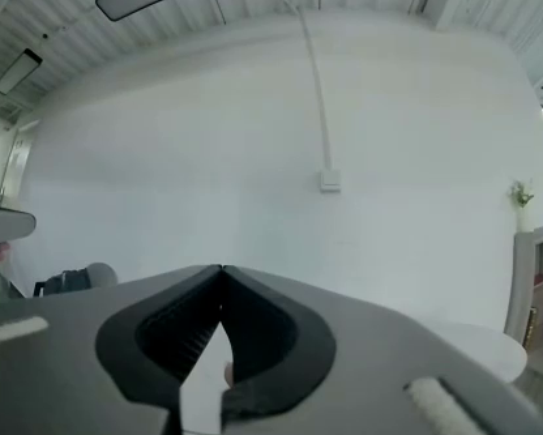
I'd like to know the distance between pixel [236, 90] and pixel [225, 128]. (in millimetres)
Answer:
250 mm
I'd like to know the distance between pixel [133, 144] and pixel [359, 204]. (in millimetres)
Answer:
1272 mm
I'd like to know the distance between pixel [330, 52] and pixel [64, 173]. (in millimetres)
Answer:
2102 mm
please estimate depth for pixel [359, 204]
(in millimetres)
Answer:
853 mm
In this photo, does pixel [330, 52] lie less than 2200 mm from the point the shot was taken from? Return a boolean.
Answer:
True
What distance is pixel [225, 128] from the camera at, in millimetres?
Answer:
918 mm
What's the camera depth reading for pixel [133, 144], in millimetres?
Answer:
950 mm
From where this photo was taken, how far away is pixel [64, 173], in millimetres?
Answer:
979 mm
